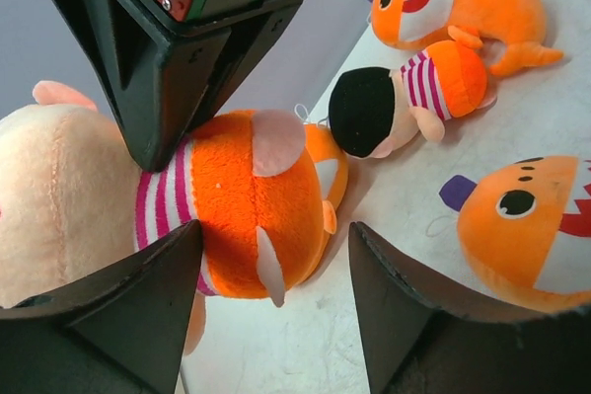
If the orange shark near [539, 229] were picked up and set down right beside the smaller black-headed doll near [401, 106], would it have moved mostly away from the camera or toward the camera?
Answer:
away from the camera
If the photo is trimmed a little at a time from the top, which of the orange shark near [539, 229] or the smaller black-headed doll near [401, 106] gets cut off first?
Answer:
the smaller black-headed doll
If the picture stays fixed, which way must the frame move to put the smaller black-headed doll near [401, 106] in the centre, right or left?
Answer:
right
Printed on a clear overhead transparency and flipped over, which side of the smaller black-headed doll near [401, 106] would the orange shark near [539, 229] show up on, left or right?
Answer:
left
